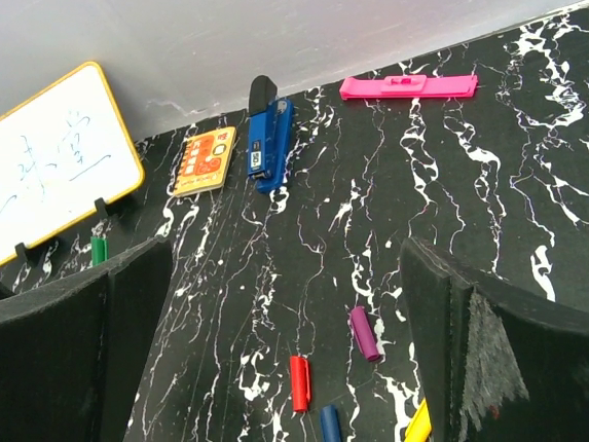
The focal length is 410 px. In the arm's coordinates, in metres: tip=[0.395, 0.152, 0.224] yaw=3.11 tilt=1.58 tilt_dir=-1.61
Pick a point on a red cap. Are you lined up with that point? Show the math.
Red cap: pixel (300, 379)
Where the gripper would land if it went straight down: (419, 383)
Gap right in the image ~ -0.090 m
Gap up in the image ~ 0.013 m
Image right, in the arm's axes = (cos(yaw), sin(yaw)) = (cos(3.11), sin(3.11)) = (-1.000, 0.032)
Image up, in the arm's axes = (-sin(yaw), cos(yaw)) = (-0.032, -1.000)
Move = gap right * image right + gap up * image up = -0.090 * (-1.000, 0.032) + 0.013 * (-0.032, -1.000) = (0.090, -0.016) m
Goal = tip + move = (0.395, 0.152) + (0.090, -0.016) = (0.485, 0.136) m
Length of the move = sqrt(0.090**2 + (-0.016)**2) = 0.091 m
Lined up (within 0.02 m)? 0.091 >= 0.02, so no
